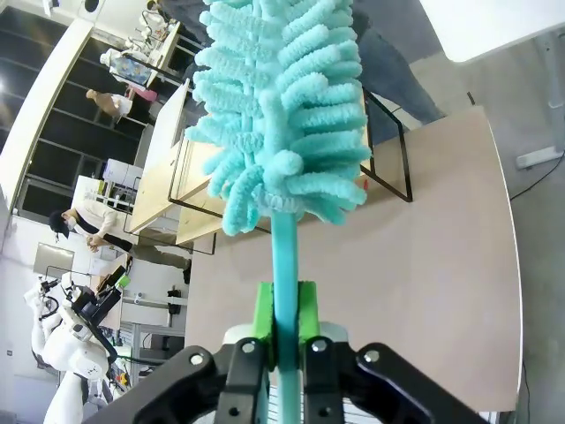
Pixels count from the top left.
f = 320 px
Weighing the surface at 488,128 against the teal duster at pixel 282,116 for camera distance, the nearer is the teal duster at pixel 282,116.
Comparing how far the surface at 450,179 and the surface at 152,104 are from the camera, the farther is the surface at 152,104.
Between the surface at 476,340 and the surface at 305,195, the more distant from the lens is the surface at 476,340.
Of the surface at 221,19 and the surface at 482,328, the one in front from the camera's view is the surface at 221,19.
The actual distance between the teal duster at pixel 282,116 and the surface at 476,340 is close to 55 centimeters.
